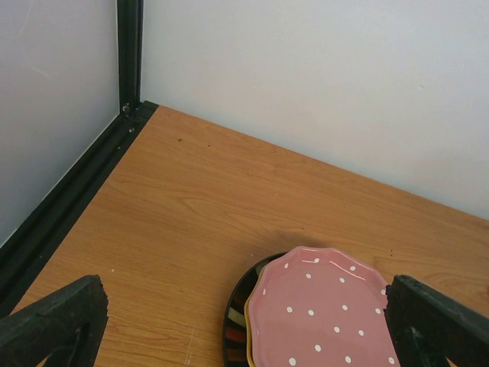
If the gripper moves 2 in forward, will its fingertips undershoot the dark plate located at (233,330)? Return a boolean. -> True
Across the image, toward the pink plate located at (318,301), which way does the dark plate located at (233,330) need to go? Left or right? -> Right
